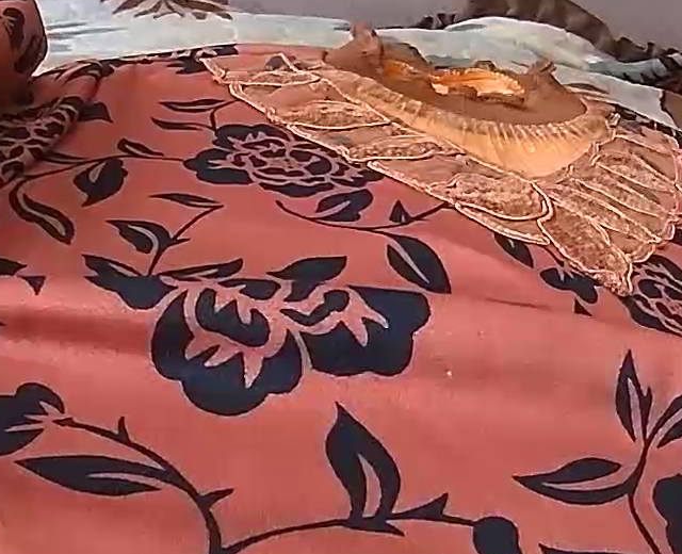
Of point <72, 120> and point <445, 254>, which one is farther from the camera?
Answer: Ranking point <445, 254> and point <72, 120> by depth, the farther comes out as point <72, 120>.
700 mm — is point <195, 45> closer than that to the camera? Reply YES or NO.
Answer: YES.
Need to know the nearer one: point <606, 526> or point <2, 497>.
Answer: In the depth comparison of point <606, 526> and point <2, 497>, the closer one is point <2, 497>.
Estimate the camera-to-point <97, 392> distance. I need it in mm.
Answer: Point <97, 392> has a depth from the camera of 138 mm.
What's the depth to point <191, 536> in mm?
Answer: The range from the camera to point <191, 536> is 109 mm.
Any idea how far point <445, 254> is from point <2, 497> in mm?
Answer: As the crow flies, point <445, 254> to point <2, 497> is 155 mm.
